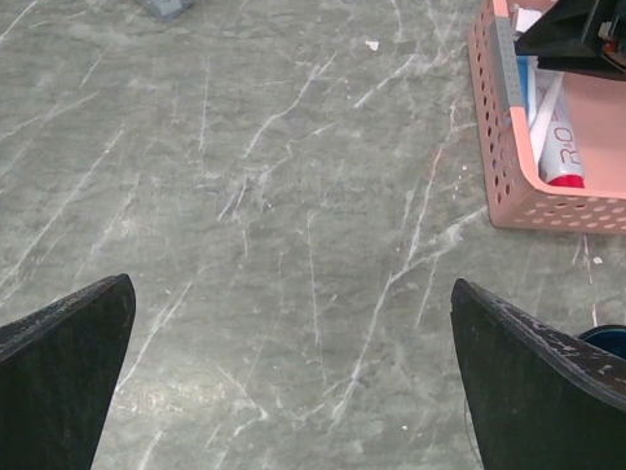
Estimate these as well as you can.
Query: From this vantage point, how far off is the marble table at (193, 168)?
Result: 0.420 m
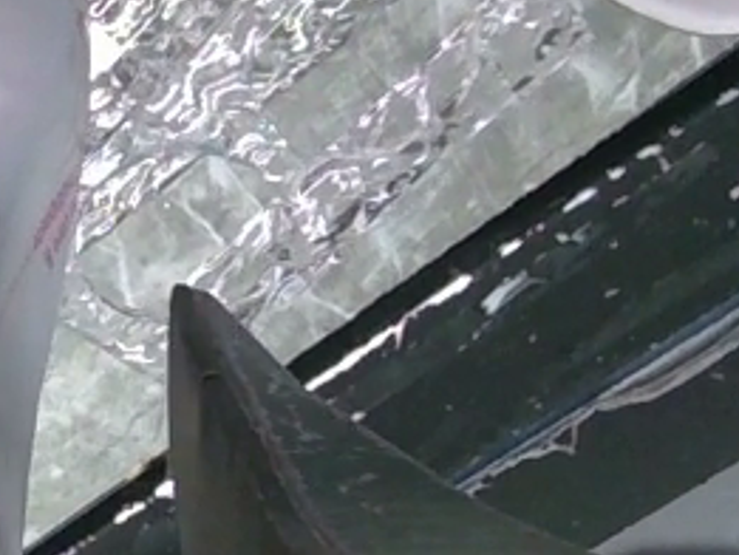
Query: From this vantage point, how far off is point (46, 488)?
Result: 0.361 m
